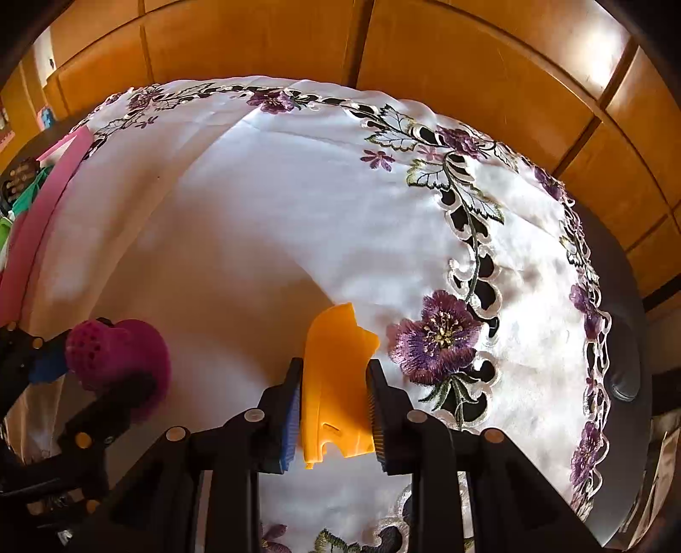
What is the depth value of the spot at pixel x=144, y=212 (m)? 0.140 metres.
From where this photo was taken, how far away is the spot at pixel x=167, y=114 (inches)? 7.6 inches.
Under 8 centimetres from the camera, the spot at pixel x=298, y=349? No.
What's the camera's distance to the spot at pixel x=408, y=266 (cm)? 15.3 centimetres.
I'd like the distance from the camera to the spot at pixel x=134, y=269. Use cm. 12.4 centimetres.
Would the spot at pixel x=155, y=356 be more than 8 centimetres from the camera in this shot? Yes.
